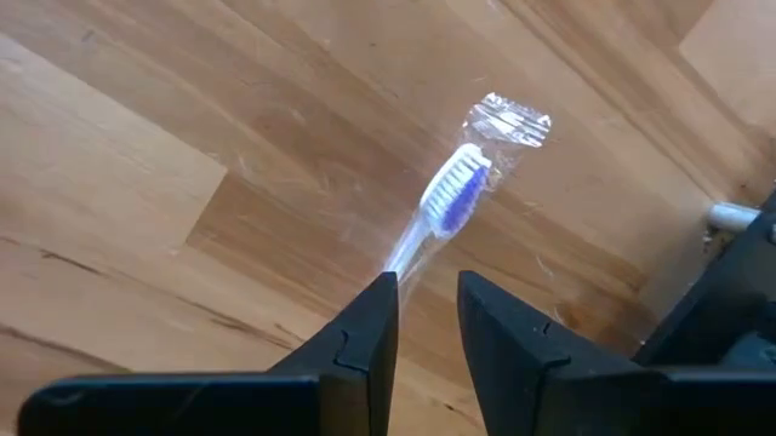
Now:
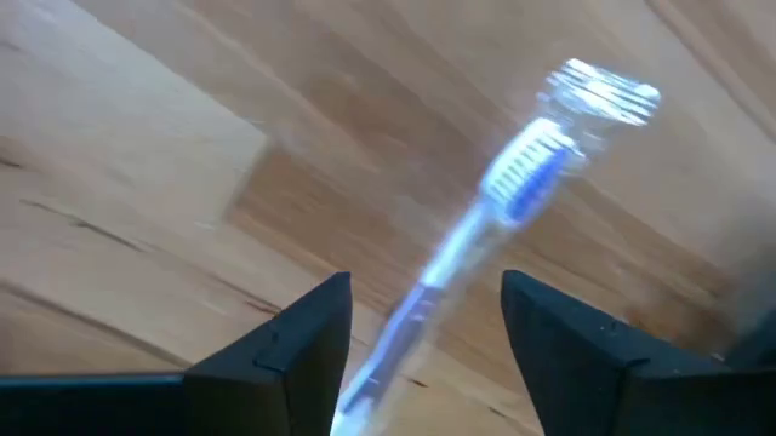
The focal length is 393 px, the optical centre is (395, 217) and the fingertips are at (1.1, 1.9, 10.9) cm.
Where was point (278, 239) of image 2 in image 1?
[238, 259]
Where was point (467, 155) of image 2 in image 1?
[406, 177]
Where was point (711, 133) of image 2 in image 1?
[610, 150]
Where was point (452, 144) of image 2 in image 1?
[393, 168]
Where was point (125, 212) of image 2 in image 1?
[95, 243]
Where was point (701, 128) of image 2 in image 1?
[601, 146]
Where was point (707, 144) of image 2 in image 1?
[608, 159]
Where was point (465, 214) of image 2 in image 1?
[409, 227]
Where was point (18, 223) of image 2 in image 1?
[6, 265]
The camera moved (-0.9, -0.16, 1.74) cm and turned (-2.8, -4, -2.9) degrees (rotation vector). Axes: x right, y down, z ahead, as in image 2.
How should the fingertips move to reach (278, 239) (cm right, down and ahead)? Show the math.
Match in image 1: (238, 259)
Lens distortion: small
Without the rotation = (238, 259) rotated by (2.8, 4, 2.9) degrees = (268, 232)
Shift in x = 268 - 278 = -10 px
Pixels from centre = 268 - 395 = -127 px
Depth = (focal length * move right - pixels from centre * move ahead) / shift = (393 * (-0.9) - (-127) * 1.74) / (-10) = (-353.7 - (-220.98)) / (-10) = -132.72 / (-10) = 13.3 cm
Right of the camera = (x - centre x) * depth / focal length = (278 - 395) * 13.3 / 393 = -4.0 cm
Down from the camera = (y - centre y) * depth / focal length = (239 - 217) * 13.3 / 393 = 0.7 cm
From the fingertips = (right, down, depth) - fingertips = (-4.0, 0.7, 13.3) - (1.1, 1.9, 10.9) = (-5.1, -1.2, 2.4) cm
Between the fingers? no
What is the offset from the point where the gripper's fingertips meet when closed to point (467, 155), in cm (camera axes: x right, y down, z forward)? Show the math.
Match in image 1: (406, 177)
Lens distortion: small
Without the rotation = (406, 177) rotated by (2.8, 4, 2.9) degrees = (436, 159)
Shift in x = 436 - 467 = -31 px
Pixels from centre = 436 - 395 = 41 px
Depth = (focal length * move right - pixels from centre * move ahead) / shift = (393 * (-0.9) - 41 * 1.74) / (-31) = (-353.7 - 71.34) / (-31) = -425.04 / (-31) = 13.7 cm
Right of the camera = (x - centre x) * depth / focal length = (467 - 395) * 13.7 / 393 = 2.5 cm
Down from the camera = (y - centre y) * depth / focal length = (155 - 217) * 13.7 / 393 = -2.2 cm
From the fingertips = (right, down, depth) - fingertips = (2.5, -2.2, 13.7) - (1.1, 1.9, 10.9) = (1.4, -4.1, 2.8) cm
Between the fingers? no
